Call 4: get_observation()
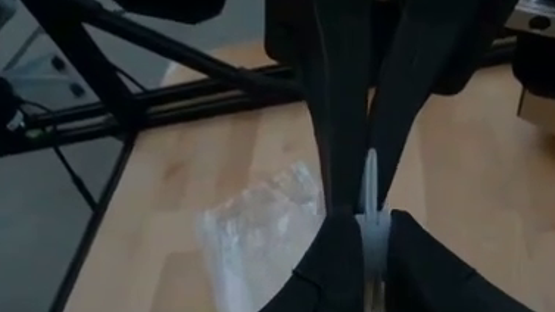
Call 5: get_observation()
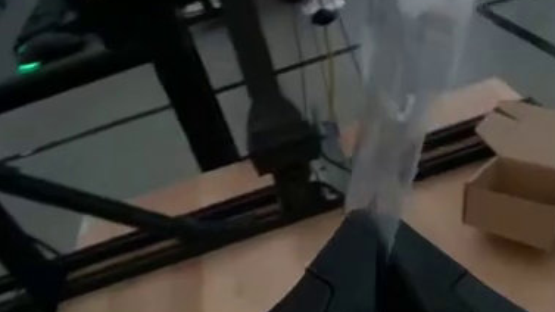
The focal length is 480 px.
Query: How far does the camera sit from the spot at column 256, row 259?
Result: 628 mm.
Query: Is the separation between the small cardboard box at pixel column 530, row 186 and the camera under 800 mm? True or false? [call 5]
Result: True.
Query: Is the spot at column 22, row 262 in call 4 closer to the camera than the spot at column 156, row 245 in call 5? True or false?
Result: False.
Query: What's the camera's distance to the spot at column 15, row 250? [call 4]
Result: 1782 mm.
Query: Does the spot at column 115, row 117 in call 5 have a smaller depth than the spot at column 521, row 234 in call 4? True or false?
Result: False.
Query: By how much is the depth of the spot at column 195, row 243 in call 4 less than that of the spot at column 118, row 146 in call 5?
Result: 1929 mm.
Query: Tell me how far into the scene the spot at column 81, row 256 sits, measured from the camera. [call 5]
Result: 699 mm.
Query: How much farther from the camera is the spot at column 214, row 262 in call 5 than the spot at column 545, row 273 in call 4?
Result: 247 mm.
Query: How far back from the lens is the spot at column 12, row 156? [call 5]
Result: 2735 mm.
